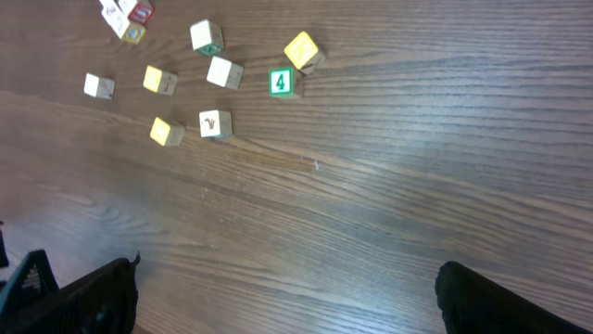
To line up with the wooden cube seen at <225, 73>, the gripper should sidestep left.
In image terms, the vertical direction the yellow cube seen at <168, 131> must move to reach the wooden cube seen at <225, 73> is up.
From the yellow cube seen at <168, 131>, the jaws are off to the right as seen in the photo.
